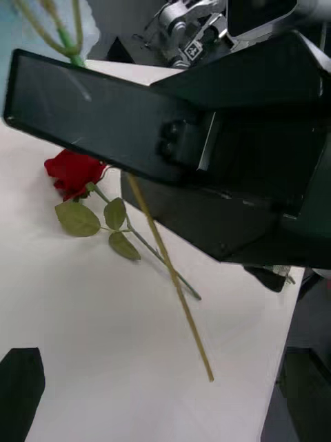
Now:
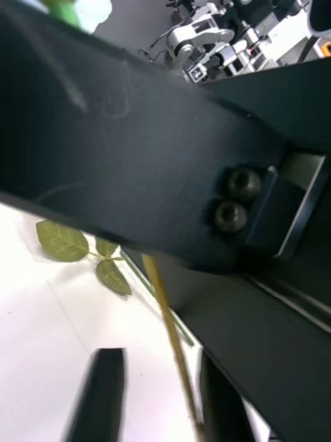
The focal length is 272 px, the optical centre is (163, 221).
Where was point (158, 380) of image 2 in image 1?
[170, 326]
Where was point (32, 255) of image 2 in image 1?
[55, 233]
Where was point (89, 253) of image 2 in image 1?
[101, 228]
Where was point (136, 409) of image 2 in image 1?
[153, 347]
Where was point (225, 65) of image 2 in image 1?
[220, 37]
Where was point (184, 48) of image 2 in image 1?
[177, 26]
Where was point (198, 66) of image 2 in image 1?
[193, 43]
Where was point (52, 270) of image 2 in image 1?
[73, 243]
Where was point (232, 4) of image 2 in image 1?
out of view
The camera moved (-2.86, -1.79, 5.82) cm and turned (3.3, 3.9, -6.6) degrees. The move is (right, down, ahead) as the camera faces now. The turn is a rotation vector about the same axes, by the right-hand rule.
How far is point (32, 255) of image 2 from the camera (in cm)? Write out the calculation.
Match in image 1: (55, 233)
Lens distortion: small
Without the rotation = (55, 233) rotated by (-3.3, -3.9, 6.6) degrees = (31, 235)
Disparity in y = 235 - 255 = -20 px
Pixels from centre = 235 - 221 = 14 px
Depth = (focal length · move down - pixels from centre · move ahead) / disparity = (272 · (-1.79) - 14 · 5.82) / (-20) = (-486.88 - 81.48) / (-20) = -568.36 / (-20) = 28.4 cm
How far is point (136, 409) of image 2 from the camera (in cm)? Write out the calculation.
Match in image 1: (153, 347)
Lens distortion: too large to triangulate
Estimated depth ≈ 28.6 cm
